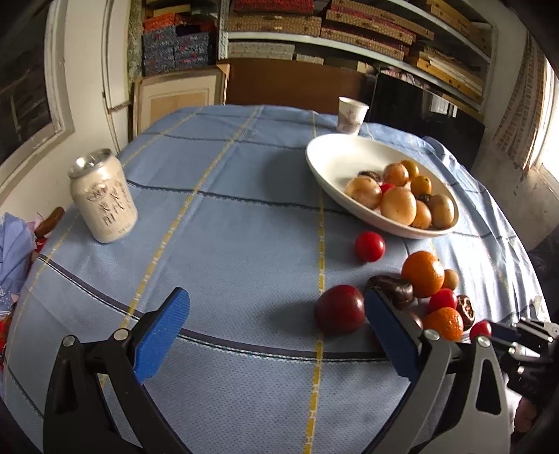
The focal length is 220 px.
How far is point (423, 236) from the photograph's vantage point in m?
0.201

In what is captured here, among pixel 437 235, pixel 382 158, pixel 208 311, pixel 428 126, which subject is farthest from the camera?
pixel 428 126

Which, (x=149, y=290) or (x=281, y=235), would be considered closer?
(x=149, y=290)

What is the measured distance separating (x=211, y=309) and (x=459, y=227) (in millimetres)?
388

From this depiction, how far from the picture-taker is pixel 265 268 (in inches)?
7.61

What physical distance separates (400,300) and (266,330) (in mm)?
110

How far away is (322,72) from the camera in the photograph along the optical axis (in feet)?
3.245

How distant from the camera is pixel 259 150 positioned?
0.353 m

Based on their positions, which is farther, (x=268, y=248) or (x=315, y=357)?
(x=268, y=248)

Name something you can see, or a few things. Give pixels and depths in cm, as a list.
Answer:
- bowl (321, 164): 30.6 cm
- drink can (103, 201): 15.7 cm
- paper cup (351, 110): 41.5 cm
- dark red plum (339, 313): 13.7 cm

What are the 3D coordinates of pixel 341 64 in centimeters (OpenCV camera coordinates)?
(40.5, -103.8, 100.5)

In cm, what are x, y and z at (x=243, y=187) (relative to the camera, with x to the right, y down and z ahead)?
(-4.3, -5.6, 27.4)

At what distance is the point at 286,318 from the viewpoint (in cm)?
16.2

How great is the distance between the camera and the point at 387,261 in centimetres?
20.9

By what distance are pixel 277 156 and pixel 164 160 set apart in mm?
189

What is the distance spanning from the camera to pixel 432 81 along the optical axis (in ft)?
2.886

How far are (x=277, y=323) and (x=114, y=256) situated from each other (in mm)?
179

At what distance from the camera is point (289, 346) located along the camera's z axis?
0.145m
